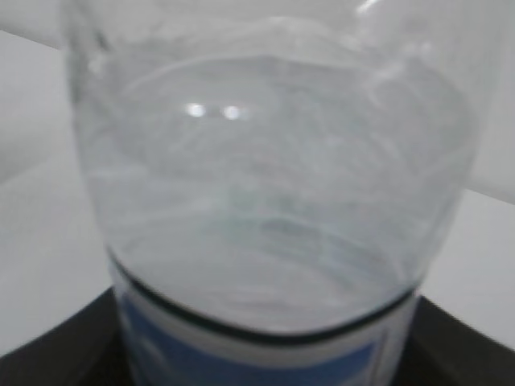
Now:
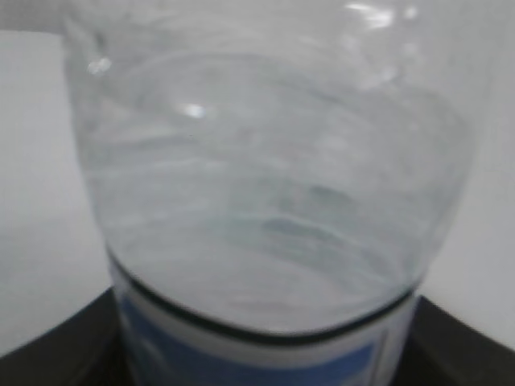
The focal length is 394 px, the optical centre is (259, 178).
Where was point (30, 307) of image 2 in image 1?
out of view
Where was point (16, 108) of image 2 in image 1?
out of view
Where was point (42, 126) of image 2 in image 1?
out of view
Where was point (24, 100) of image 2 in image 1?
out of view
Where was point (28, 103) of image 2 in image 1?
out of view
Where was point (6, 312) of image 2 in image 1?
out of view
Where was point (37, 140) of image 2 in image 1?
out of view
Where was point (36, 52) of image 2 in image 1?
out of view
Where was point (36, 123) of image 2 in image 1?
out of view
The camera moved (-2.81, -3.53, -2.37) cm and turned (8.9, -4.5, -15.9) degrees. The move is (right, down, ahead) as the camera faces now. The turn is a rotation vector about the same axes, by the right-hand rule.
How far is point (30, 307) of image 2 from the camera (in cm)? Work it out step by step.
Match in image 1: out of view, so can't triangulate
Depth ≈ 28.4 cm
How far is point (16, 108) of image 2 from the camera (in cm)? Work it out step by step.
Match in image 1: out of view, so can't triangulate
Depth ≈ 50.7 cm
